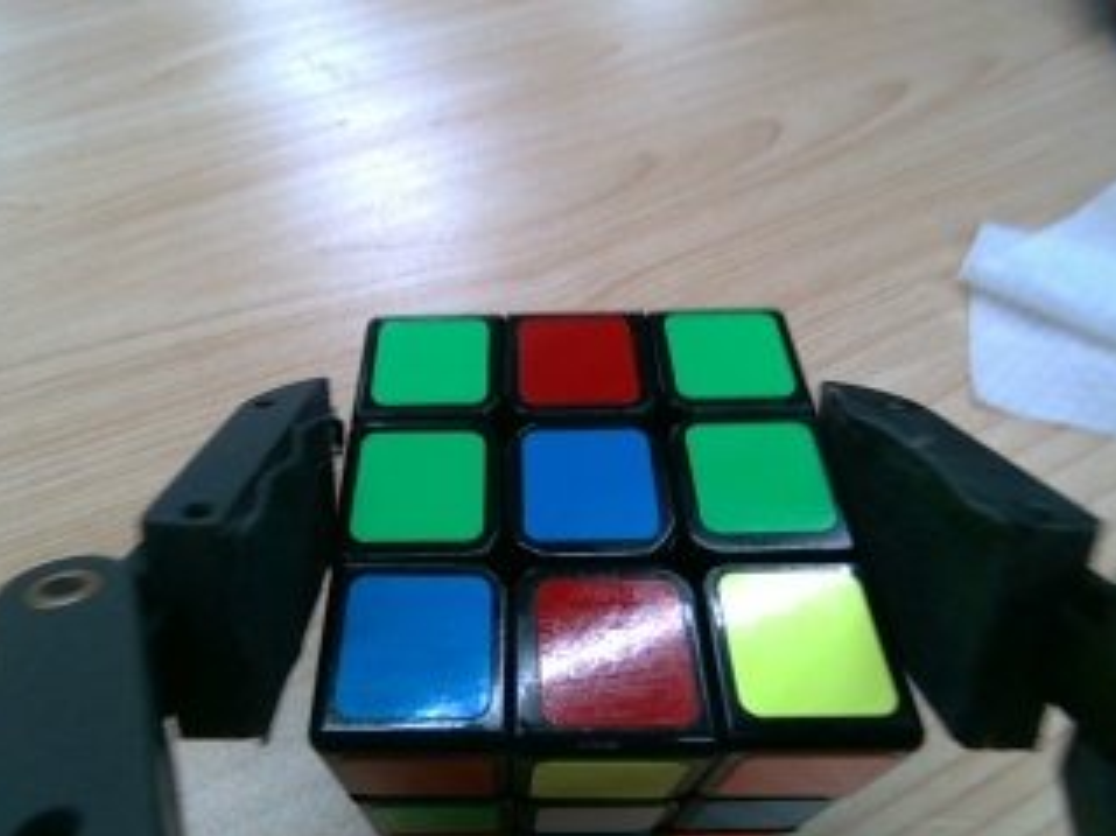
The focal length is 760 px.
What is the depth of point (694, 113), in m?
0.232
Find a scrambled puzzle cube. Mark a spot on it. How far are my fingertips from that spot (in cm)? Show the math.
Where the fingertips would meet: pixel (563, 433), depth ≈ 11.2 cm
Scrambled puzzle cube: pixel (596, 526), depth ≈ 7.6 cm
Forward = object depth - fingertip depth = 7.6 - 11.2 = -3.6 cm
Right of the fingertips ≈ 0.0 cm
Down from the fingertips ≈ 0.9 cm
Distance = √(forward² + right² + down²) = √((-3.6)² + 0.0² + 0.9²) = 3.7 cm
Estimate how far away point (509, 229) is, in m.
0.200
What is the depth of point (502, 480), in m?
0.079
